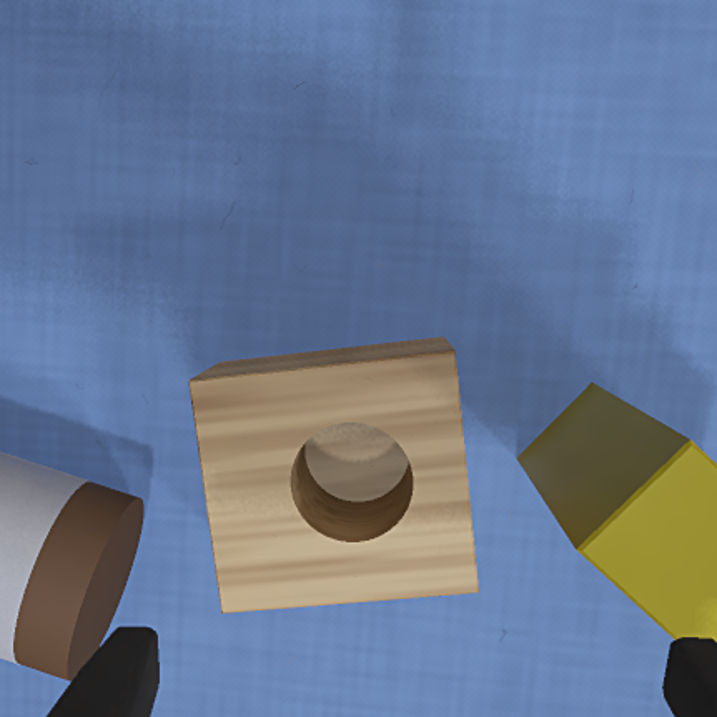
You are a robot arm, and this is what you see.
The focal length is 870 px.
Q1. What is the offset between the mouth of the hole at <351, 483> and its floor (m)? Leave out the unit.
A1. 0.04

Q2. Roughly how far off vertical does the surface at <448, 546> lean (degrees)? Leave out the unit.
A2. 90

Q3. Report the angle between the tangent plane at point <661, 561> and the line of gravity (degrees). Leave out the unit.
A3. 90

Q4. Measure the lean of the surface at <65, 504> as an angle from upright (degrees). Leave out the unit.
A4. 25

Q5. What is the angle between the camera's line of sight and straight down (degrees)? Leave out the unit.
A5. 6

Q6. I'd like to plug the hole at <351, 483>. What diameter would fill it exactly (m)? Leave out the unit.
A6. 0.03

